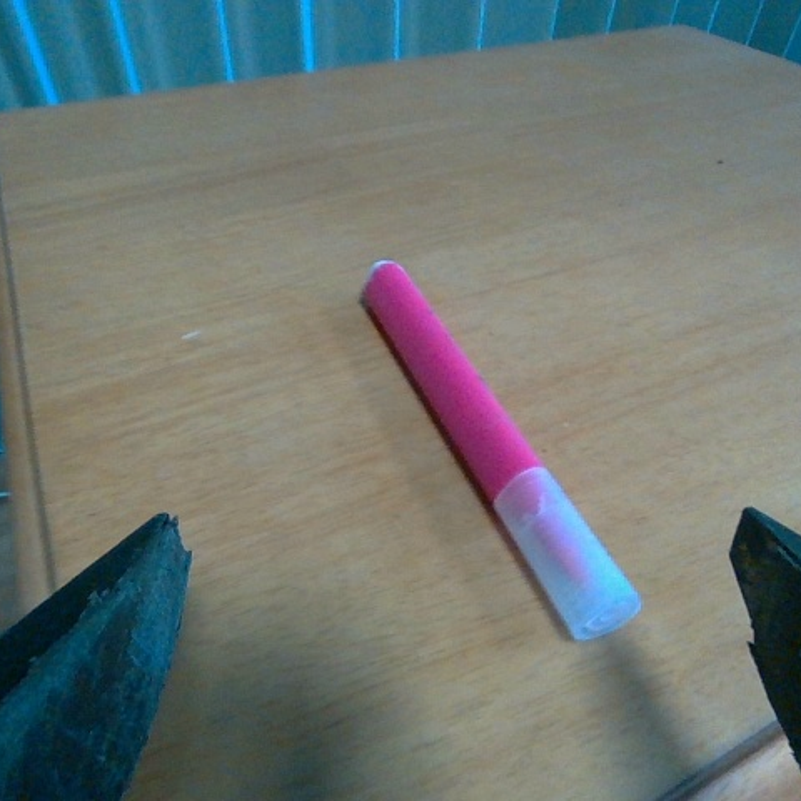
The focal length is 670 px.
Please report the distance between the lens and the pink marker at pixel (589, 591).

Around 13.3 centimetres.

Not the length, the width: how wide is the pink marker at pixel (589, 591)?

Around 1.5 centimetres.

